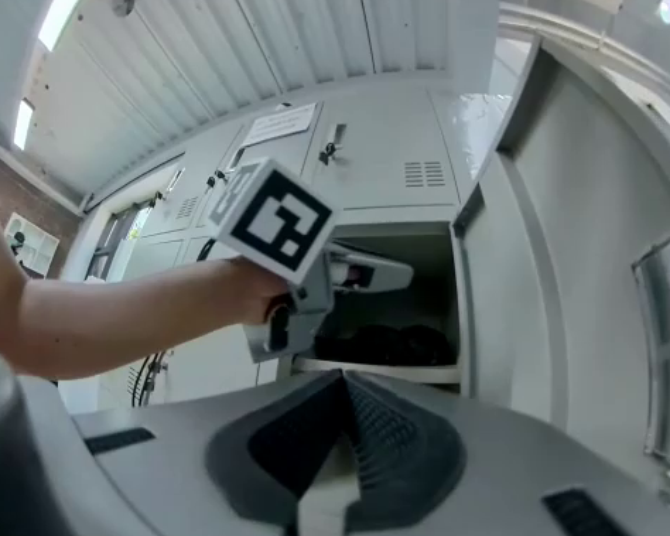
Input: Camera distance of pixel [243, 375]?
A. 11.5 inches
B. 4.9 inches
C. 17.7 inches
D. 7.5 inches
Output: A
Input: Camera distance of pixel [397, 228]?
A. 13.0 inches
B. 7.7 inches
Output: A
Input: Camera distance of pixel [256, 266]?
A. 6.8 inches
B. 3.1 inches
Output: A
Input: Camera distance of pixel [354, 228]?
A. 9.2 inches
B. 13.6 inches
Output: B
